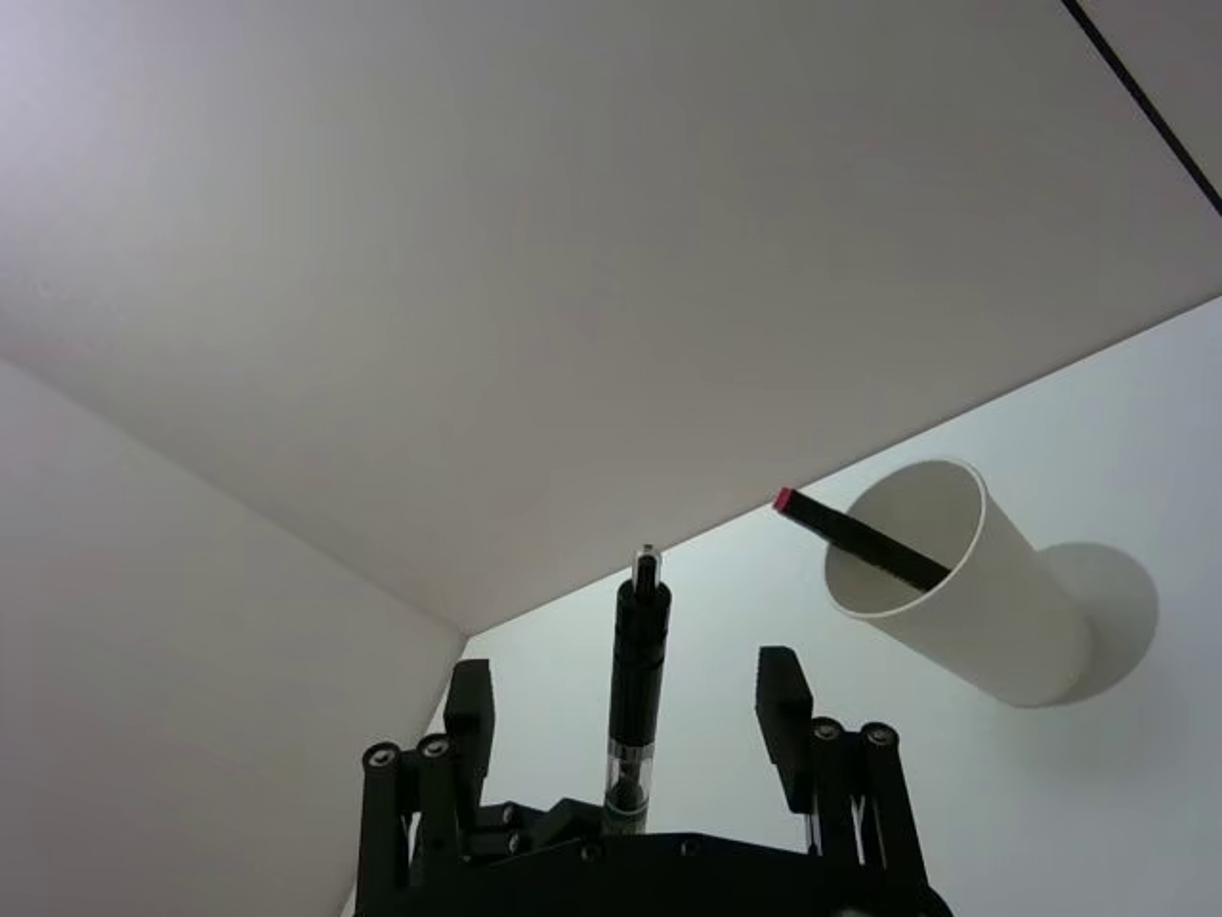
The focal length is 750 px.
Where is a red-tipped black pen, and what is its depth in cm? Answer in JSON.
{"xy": [846, 533], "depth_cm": 36.9}
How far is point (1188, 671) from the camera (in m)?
0.329
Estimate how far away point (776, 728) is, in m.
0.159
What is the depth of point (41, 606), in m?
0.773
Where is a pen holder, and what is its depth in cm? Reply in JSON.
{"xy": [999, 621], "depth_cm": 32.4}
